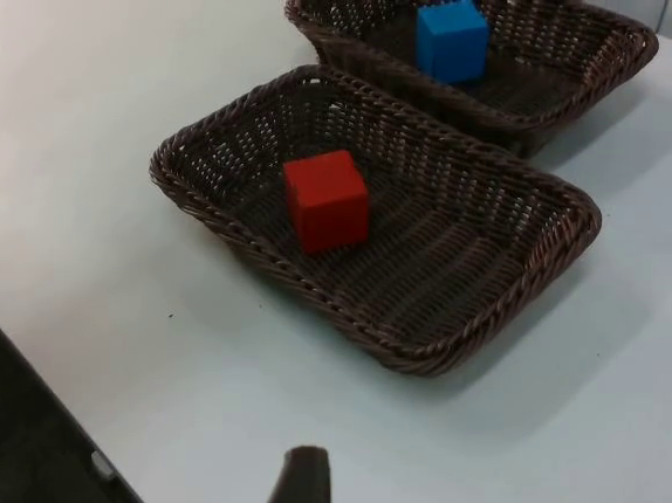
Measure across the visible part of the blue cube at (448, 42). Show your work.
True size ≈ 6.1 cm
Edge pixels: (417, 42), (487, 42)
Size in pixels = 487 - 417 = 70 px
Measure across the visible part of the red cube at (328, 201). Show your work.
True size ≈ 6.8 cm
Edge pixels: (318, 156), (338, 246)
Size in pixels = sqrt((338 - 318)^2 + (246 - 156)^2) = 92 px
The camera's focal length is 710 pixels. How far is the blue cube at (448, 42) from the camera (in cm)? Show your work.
Distance from the camera = focal length * true size / size in pixels = 710 * 6.1 / 70 = 61.9 cm
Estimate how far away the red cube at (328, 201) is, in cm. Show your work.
Distance from the camera = focal length * true size / size in pixels = 710 * 6.8 / 92 = 52.5 cm
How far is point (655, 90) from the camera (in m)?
0.66
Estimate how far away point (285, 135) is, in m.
0.61
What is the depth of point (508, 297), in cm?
42.9
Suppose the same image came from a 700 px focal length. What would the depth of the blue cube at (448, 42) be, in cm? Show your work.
Distance from the camera = focal length * true size / size in pixels = 700 * 6.1 / 70 = 61.0 cm
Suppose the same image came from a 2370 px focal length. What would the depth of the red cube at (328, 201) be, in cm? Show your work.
Distance from the camera = focal length * true size / size in pixels = 2370 * 6.8 / 92 = 175.2 cm
